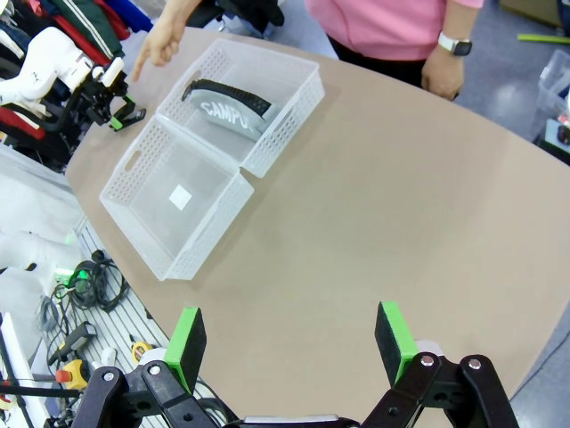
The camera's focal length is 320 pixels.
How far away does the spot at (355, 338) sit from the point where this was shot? approx. 40.7 cm
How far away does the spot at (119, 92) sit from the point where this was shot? approx. 71.2 cm
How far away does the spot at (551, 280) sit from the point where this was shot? approx. 32.0 cm
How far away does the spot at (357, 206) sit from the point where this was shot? approx. 46.4 cm
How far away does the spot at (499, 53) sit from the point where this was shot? approx. 133.7 cm
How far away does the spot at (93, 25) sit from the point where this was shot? approx. 130.2 cm
